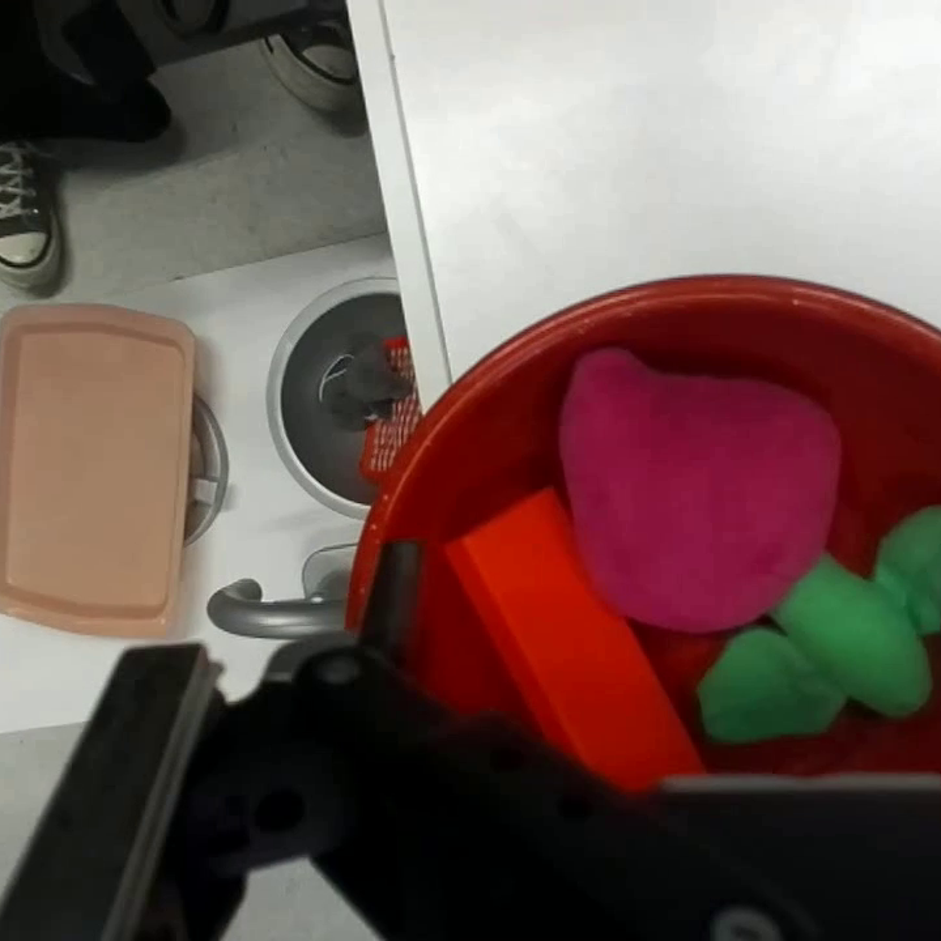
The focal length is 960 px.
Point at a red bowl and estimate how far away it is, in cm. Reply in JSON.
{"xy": [731, 294], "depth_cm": 19.8}
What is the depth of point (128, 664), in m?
0.113
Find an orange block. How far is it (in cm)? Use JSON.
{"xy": [586, 655], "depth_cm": 21.9}
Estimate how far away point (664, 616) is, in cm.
21.7
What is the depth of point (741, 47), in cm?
24.4
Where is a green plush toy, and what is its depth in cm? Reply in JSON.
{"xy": [855, 637], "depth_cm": 21.6}
